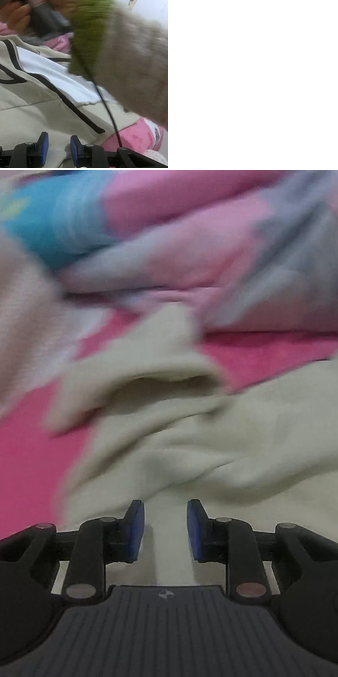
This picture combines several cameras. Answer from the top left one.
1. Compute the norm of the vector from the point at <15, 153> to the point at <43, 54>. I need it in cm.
A string stretched from the point at <15, 153> to the point at <43, 54> would measure 44.5 cm.
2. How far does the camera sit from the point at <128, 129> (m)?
Along the camera's viewing axis, the point at <128, 129> is 0.319 m out.
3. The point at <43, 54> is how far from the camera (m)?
The camera sees the point at <43, 54> at a depth of 0.490 m.
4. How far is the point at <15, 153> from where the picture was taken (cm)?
Looking through the camera, the point at <15, 153> is about 7.9 cm away.
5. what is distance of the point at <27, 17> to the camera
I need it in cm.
From the lens, the point at <27, 17> is about 15.4 cm away.
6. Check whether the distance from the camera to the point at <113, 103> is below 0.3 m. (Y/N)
N
